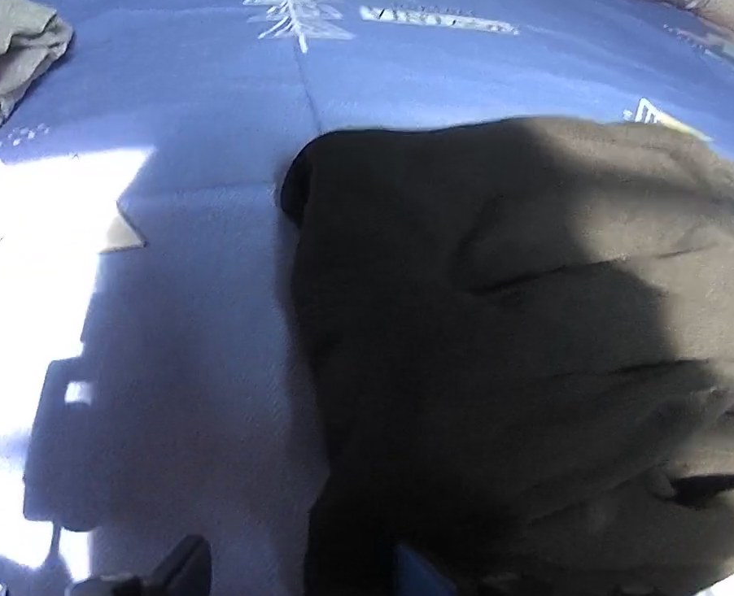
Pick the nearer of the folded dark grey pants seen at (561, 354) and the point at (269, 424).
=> folded dark grey pants seen at (561, 354)
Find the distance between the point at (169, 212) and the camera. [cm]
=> 29.6
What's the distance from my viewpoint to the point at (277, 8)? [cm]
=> 55.5
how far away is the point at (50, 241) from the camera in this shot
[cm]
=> 27.2
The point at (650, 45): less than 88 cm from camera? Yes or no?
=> Yes
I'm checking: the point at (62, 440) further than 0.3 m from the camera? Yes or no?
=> No
